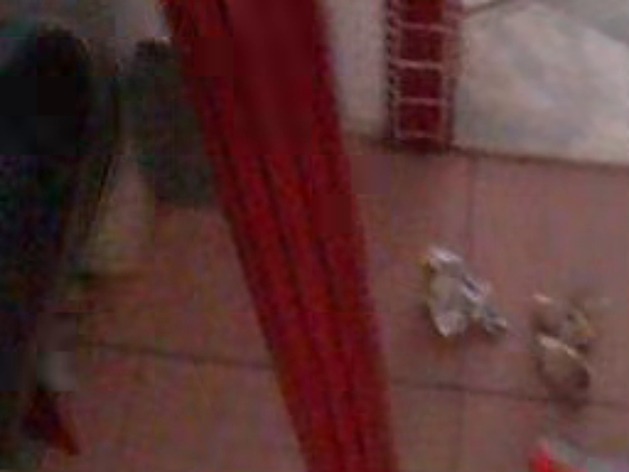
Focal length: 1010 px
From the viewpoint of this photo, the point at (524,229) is 964 millimeters away.
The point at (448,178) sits 1005 millimeters from the camera.
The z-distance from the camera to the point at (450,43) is 918 millimeters.
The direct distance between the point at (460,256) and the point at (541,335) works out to 111 millimeters.
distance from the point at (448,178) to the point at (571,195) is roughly 122 millimeters
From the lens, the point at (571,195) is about 984 millimeters away.
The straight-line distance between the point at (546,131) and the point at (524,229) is 125 millimeters.
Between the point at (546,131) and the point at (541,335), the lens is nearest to the point at (541,335).
